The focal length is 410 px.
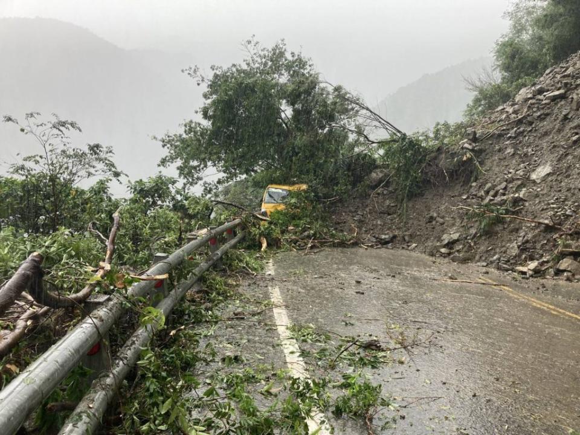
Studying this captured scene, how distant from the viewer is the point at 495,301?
6496mm

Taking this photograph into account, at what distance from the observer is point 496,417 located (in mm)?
3008

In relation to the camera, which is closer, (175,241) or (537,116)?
(175,241)

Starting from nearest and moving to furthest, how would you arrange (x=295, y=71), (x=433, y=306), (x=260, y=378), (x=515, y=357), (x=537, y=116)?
(x=260, y=378), (x=515, y=357), (x=433, y=306), (x=537, y=116), (x=295, y=71)

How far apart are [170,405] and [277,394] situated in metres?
0.92

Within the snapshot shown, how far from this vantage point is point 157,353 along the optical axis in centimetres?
358

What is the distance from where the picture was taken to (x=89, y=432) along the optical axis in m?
2.11

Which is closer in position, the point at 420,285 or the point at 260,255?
the point at 420,285

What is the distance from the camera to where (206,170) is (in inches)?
987

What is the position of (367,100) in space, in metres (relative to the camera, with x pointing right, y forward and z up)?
(3.41, 18.34, 5.18)

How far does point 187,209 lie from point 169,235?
3.32 meters

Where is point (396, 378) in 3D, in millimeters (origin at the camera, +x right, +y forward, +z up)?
(933, 3619, -1408)

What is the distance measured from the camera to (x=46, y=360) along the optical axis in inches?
75.4

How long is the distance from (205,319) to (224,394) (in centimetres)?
180

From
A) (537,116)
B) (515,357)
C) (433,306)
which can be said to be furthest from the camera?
(537,116)

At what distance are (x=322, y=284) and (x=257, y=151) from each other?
1524 cm

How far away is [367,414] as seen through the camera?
117 inches

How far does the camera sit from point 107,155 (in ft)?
52.2

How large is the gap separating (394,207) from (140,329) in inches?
483

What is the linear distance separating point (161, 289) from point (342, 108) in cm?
1436

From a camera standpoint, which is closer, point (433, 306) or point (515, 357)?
point (515, 357)

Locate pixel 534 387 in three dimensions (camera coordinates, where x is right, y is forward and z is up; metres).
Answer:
(2.08, 3.52, -1.45)

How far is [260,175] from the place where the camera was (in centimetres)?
2112
